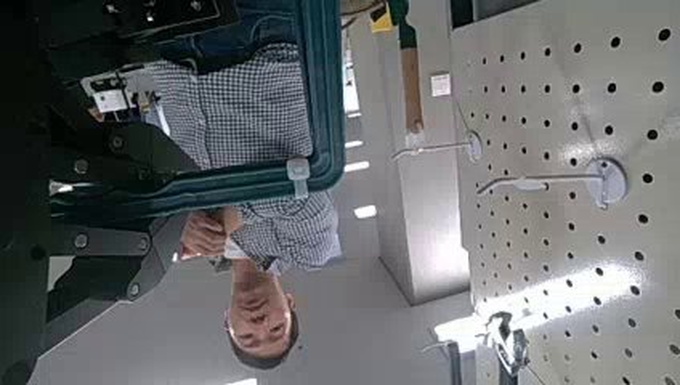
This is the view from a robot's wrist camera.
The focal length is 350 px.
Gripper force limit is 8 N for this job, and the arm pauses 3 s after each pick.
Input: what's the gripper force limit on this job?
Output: The gripper force limit is 8 N.
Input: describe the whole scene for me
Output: The view is upside down, with a person in a checked shirt standing behind a dark green frame. Dark mechanical parts fill the left side, and a perforated panel with metal hooks is on the right. Ceiling lights show in the background.
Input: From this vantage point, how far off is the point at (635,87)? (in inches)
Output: 8.6 in.
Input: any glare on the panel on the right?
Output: Yes, bright streaks of reflected light.
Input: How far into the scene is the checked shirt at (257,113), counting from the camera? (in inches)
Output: 27.8 in.
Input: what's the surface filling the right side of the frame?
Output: A pale pegboard panel.
